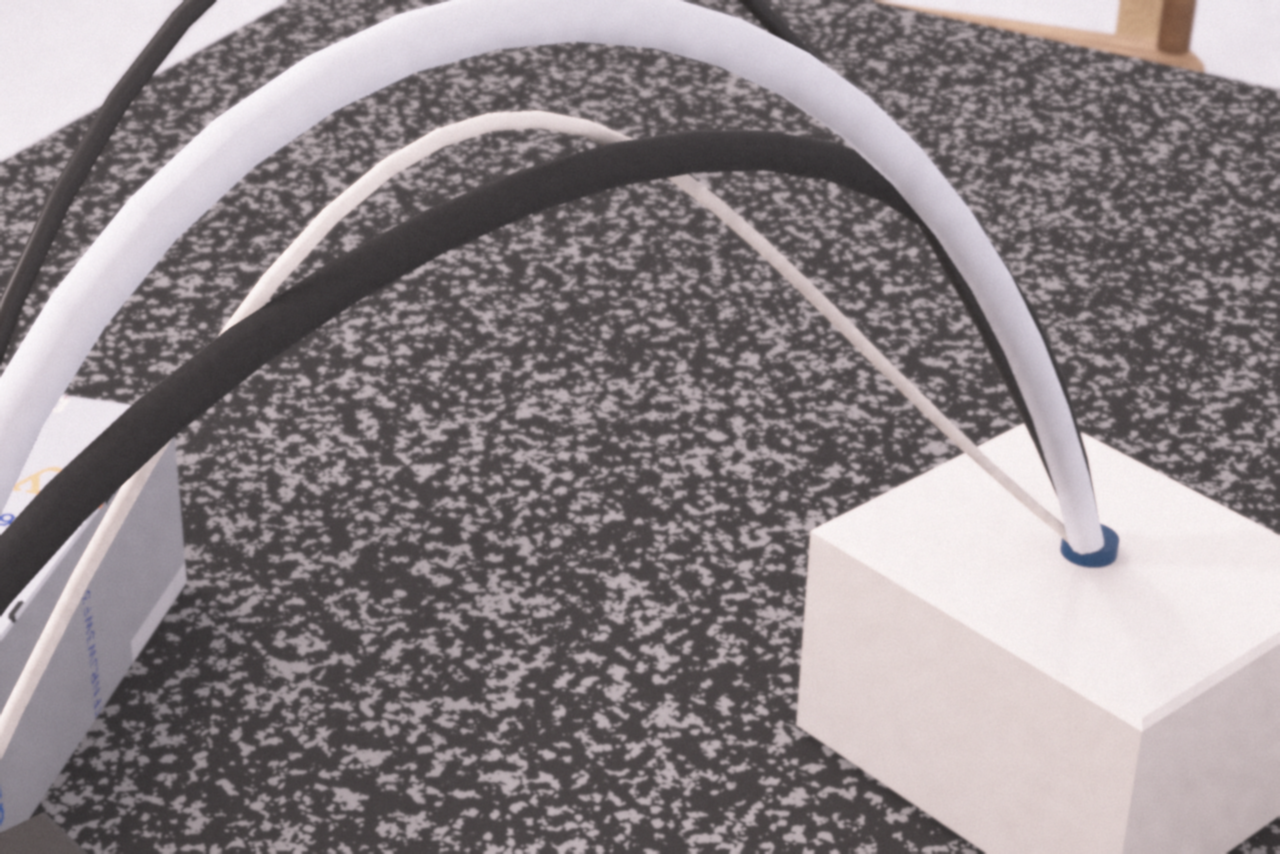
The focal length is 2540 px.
Q: What depth does the camera see the surface at (154, 243) at in centimetres? A rough figure will do. Leave out the unit.
A: 38
Q: What depth does the camera see the surface at (849, 160) at in centimetres? A rough figure will do. Leave out the unit.
A: 56
Q: What depth does the camera see the surface at (1082, 361) at in centimetres? A rough figure will do. Leave out the unit.
A: 94
Q: What depth does the camera see the surface at (277, 274) at in centimetres? A rough figure will do. Leave out the unit.
A: 44
Q: What depth does the camera see the surface at (954, 100) at in centimetres? A rough figure will do. Leave out the unit.
A: 114
